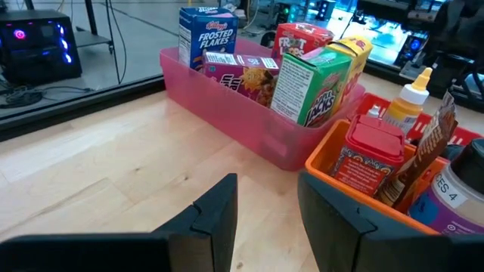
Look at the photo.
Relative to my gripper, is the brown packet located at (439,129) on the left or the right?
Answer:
right
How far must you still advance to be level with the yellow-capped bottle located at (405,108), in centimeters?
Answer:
roughly 18.7 cm
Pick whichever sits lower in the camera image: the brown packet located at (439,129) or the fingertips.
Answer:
the fingertips
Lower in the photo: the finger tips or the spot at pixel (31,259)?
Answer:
the spot at pixel (31,259)
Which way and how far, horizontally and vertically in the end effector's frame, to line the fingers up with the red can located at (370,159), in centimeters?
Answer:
right: 9.0 cm, then down: 2.6 cm
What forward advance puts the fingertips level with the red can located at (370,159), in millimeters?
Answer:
roughly 80 mm
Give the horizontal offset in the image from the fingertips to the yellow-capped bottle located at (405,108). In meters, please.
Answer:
right: 0.181 m
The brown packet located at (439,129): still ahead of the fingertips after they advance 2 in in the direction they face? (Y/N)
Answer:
Y
